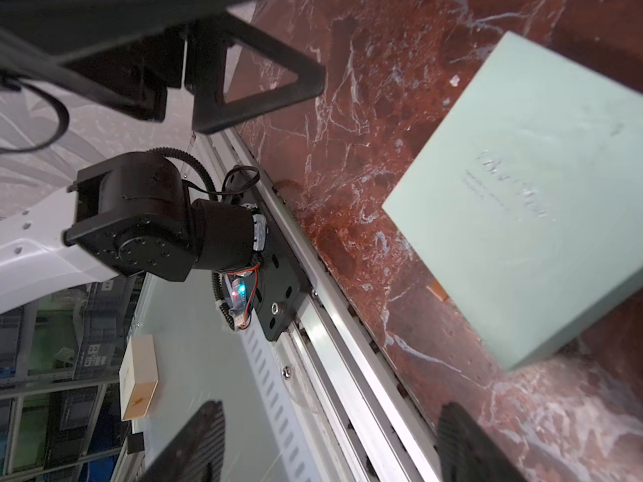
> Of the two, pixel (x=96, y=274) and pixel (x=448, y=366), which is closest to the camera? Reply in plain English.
The closer one is pixel (x=448, y=366).
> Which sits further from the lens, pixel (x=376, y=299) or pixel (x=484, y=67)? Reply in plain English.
Pixel (x=376, y=299) is farther.
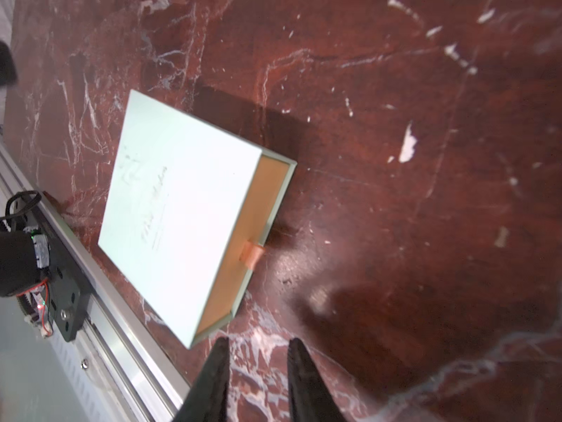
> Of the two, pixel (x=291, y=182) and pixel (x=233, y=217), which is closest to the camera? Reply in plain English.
The closer one is pixel (x=233, y=217).
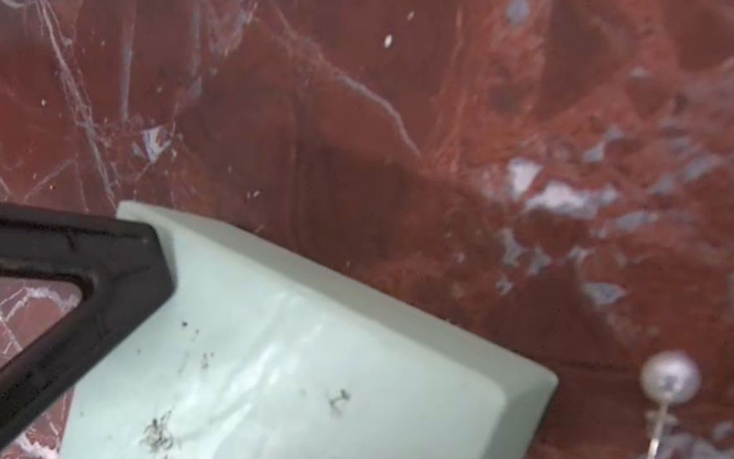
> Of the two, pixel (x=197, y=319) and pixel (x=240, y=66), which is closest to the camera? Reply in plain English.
The closer one is pixel (x=197, y=319).
